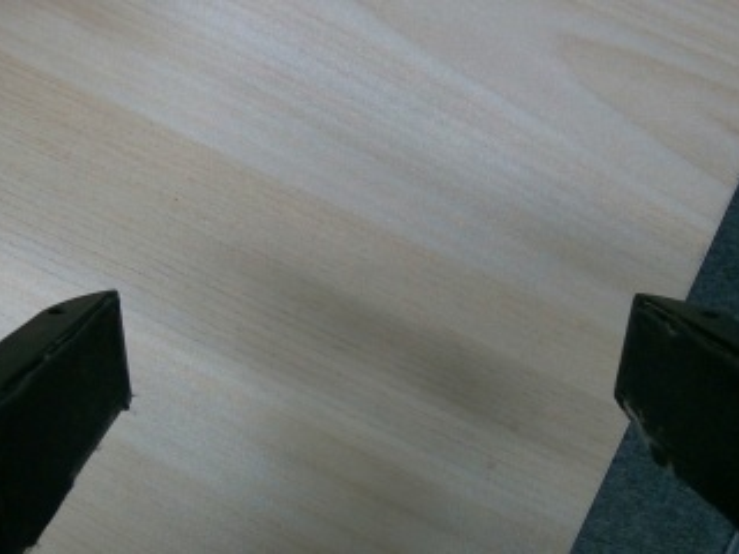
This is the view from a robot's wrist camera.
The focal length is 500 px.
From where this photo was taken, how far away is the spot at pixel (285,81)?
(1) 0.134 m
(2) 0.206 m
(1) 0.134 m
How far does the spot at pixel (356,481) lie from the point of view of this shot?
(1) 0.133 m
(2) 0.229 m
(1) 0.133 m
Give me the range from the camera to the spot at pixel (446,485).
(1) 0.269 m
(2) 0.134 m
(2) 0.134 m
How far is the spot at pixel (278,315) from me, looking through this camera?
(1) 0.084 m
(2) 0.133 m
(2) 0.133 m
Estimate the true distance between the spot at pixel (278,315) and the spot at pixel (509,144).
(1) 0.076 m
(2) 0.052 m
(1) 0.076 m
the spot at pixel (509,144) further than 0.18 m from cam
(1) No
(2) Yes
(1) No
